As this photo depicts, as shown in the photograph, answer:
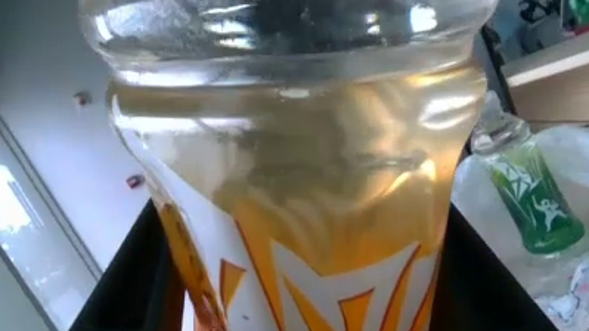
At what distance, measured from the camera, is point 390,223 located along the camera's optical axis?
7.8cm

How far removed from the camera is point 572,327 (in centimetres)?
44.4

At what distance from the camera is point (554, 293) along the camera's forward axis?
53.8cm

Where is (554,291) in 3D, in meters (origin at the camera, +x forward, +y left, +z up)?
(0.541, -0.286, -0.140)

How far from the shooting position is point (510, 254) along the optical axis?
2.112 feet

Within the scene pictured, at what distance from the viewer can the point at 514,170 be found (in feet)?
1.920

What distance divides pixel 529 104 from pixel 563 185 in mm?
521

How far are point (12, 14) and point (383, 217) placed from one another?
3895 millimetres

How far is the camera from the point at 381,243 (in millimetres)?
79

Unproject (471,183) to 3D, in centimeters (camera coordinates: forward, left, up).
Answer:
(65.5, -23.4, -2.6)

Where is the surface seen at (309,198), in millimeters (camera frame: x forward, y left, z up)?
(74, -2, -5)

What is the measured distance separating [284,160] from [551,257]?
2.044 ft

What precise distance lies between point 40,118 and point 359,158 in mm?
3778

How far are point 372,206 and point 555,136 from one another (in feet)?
2.015

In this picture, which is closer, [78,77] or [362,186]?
[362,186]

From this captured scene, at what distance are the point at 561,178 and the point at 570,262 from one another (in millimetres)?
101

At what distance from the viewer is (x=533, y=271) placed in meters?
0.598

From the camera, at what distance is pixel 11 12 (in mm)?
3266

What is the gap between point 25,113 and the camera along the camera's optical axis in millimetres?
3348
